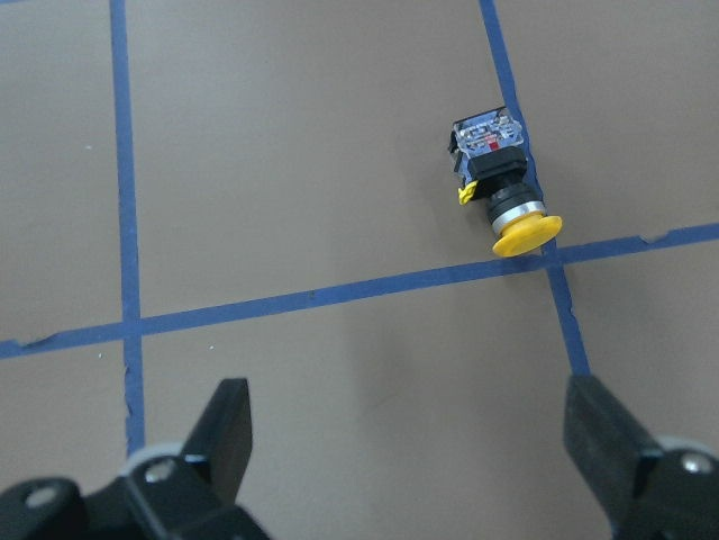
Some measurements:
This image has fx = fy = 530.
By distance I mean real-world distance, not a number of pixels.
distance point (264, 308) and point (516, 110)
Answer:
0.195 m
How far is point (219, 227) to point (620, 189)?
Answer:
0.238 m
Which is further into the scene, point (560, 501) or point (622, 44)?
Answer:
point (622, 44)
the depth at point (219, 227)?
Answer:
0.305 m
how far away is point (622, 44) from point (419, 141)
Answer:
0.151 m
